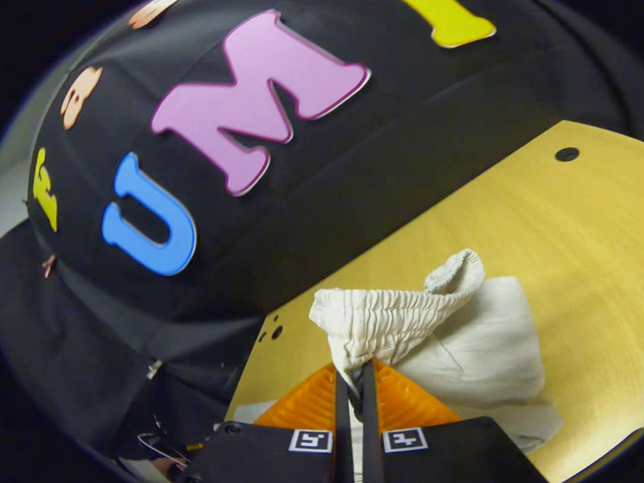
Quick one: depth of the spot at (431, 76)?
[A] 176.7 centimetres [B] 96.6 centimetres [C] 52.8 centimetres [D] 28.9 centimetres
[D] 28.9 centimetres
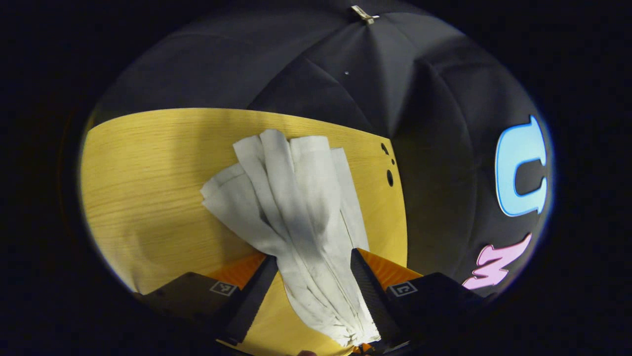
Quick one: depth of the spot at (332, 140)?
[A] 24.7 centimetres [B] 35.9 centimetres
[A] 24.7 centimetres
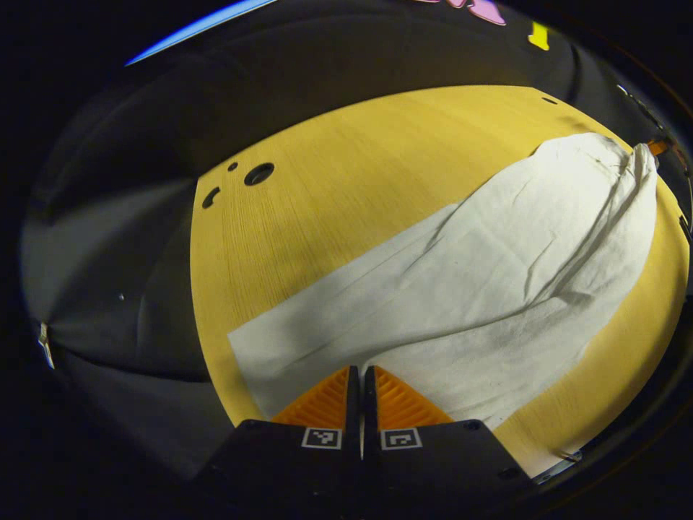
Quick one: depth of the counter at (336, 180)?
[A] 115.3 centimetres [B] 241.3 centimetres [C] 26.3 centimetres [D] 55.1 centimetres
[C] 26.3 centimetres
